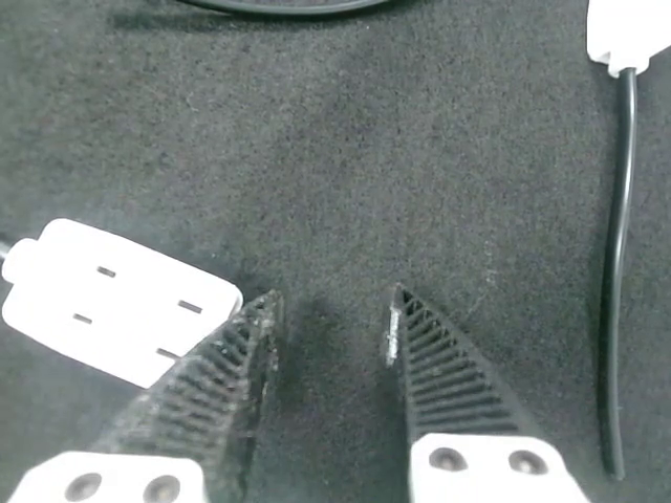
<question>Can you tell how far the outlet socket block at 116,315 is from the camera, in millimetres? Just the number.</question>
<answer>116</answer>
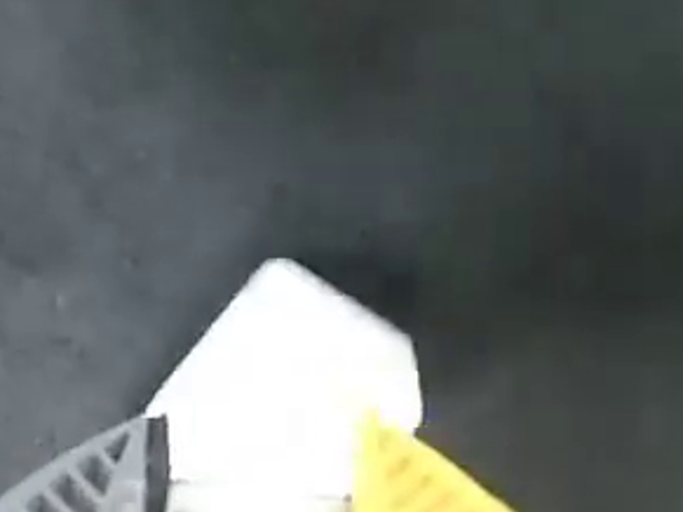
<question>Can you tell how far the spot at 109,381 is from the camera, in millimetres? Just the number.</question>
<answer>175</answer>
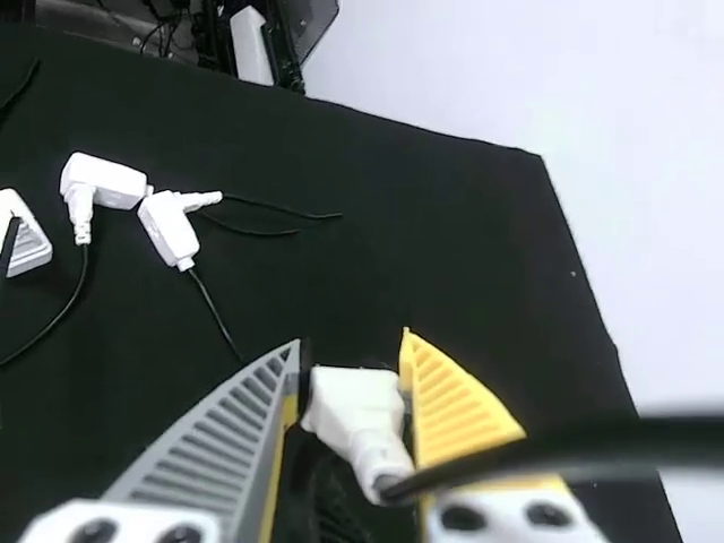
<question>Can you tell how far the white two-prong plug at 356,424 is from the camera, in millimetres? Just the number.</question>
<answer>106</answer>
